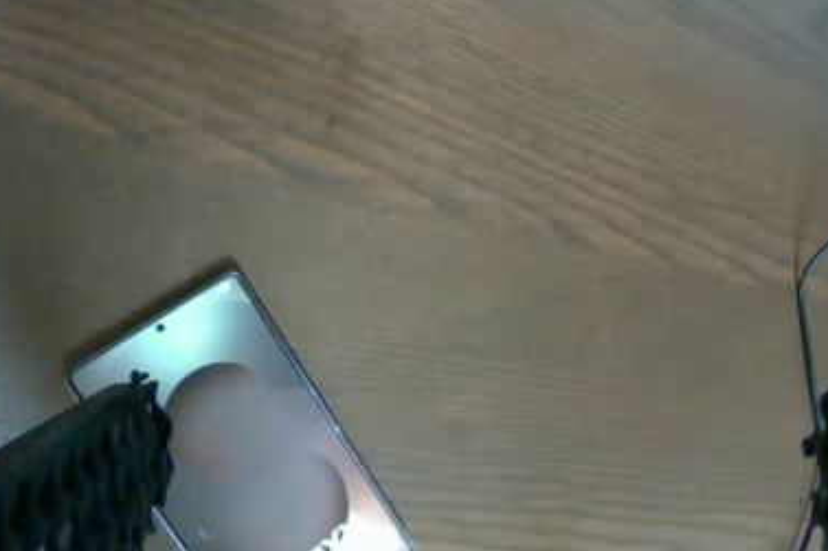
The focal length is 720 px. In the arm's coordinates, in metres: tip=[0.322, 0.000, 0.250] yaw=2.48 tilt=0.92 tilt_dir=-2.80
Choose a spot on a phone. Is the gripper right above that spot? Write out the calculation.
Phone: at (277, 505)
Going straight down, the gripper lands at: (147, 390)
Offset right in the image ≈ 0.058 m
Offset up in the image ≈ -0.050 m
Image right, in the arm's axes = (cos(yaw), sin(yaw)) = (cos(2.48), sin(2.48)) = (-0.789, 0.614)
Image up, in the arm's axes = (-sin(yaw), cos(yaw)) = (-0.614, -0.789)
Move = offset right * image right + offset up * image up = 0.058 * (-0.789, 0.614) + (-0.050) * (-0.614, -0.789) = (-0.015, 0.075) m
New position = tip + move = (0.322, 0.000) + (-0.015, 0.075) = (0.307, 0.075) m
Distance to move = sqrt((-0.015)^2 + 0.075^2) = 0.076 m
Lined up (within 0.02 m)? 0.076 >= 0.02, so no
